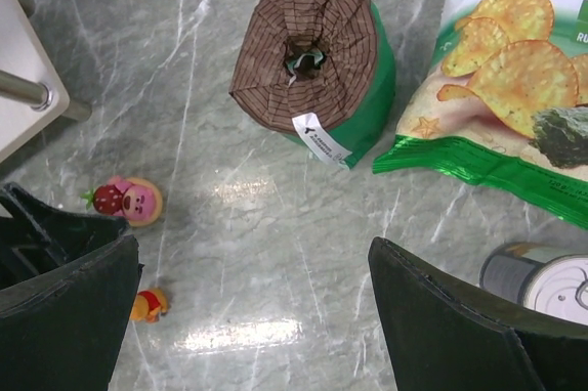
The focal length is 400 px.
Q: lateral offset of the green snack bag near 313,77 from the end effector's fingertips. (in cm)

Right: 4.0 cm.

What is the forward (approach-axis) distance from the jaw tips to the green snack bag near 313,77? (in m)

About 0.194 m.

